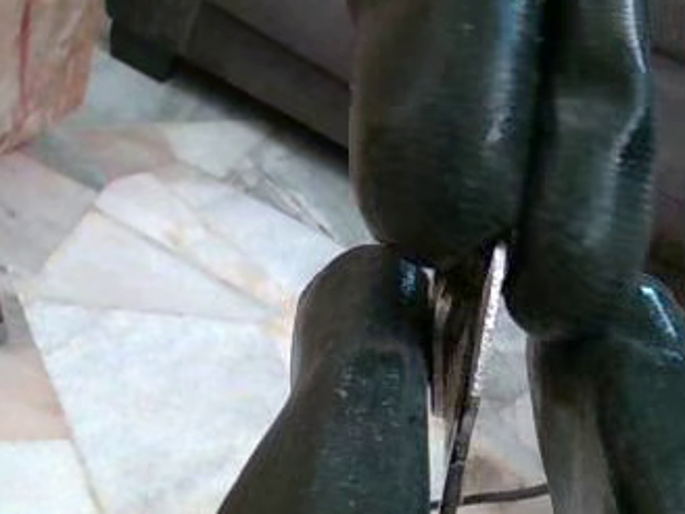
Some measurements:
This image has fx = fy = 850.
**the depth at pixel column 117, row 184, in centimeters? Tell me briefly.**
130.1 centimeters.

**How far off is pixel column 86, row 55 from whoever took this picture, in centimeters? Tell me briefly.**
I'd estimate 100.6 centimeters.

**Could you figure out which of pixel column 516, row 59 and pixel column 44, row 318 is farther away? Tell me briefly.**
Pixel column 44, row 318 is further.

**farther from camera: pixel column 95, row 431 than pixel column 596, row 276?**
Yep

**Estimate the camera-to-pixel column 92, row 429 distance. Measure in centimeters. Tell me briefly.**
Estimated at 95.3 centimeters.

